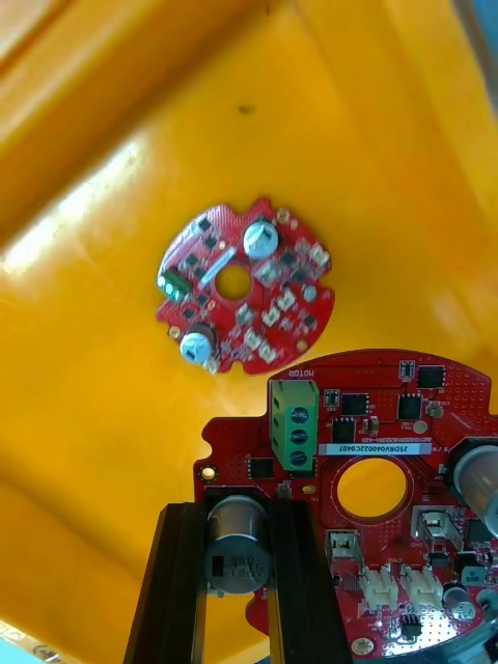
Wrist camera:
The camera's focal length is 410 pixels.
Set the gripper width for the green terminal block at (171, 284): how wide is it? -> 1 cm
How much distance separates the camera from the round red circuit board at (275, 322)? -> 22 cm
